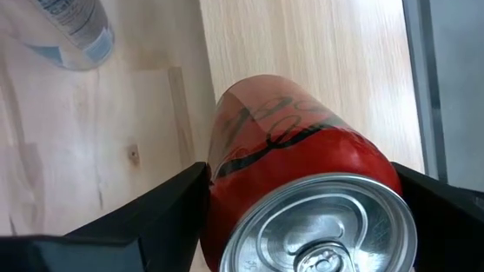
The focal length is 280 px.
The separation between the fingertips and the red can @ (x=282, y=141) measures 0.034 meters.
